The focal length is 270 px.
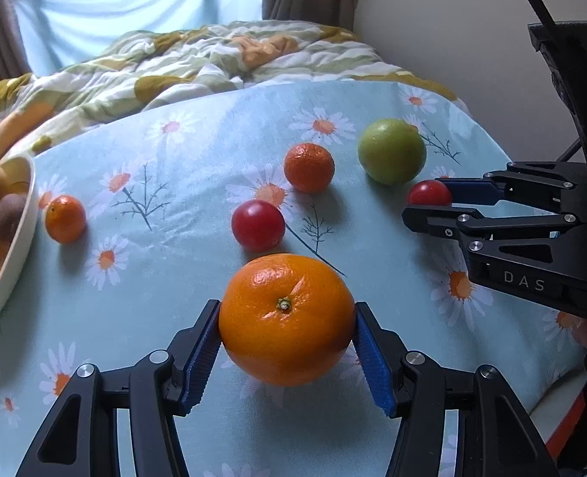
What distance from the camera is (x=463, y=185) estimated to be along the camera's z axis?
6.11 inches

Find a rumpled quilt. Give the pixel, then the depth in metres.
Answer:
[187,61], 0.654 metres

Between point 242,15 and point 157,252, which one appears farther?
point 242,15

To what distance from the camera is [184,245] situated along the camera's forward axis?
0.166m

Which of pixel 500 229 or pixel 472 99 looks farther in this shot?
pixel 472 99

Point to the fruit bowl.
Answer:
(19,250)

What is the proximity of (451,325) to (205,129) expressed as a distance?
25.8cm

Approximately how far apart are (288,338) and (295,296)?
16mm

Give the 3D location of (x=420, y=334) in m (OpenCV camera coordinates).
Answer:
(0.081, 0.060, 0.147)

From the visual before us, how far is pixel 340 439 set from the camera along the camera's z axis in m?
0.115

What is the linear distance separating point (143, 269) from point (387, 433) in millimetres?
183

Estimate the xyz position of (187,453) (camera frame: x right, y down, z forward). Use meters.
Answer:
(-0.058, 0.120, 0.103)

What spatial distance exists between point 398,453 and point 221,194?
18.4 cm

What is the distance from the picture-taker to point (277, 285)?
0.323 ft

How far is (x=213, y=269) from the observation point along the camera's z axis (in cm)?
16.0

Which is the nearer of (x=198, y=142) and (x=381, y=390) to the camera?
(x=381, y=390)

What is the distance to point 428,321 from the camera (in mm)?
152

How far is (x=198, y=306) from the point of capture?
0.148 meters

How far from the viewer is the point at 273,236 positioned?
6.09 inches

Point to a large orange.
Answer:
(287,318)
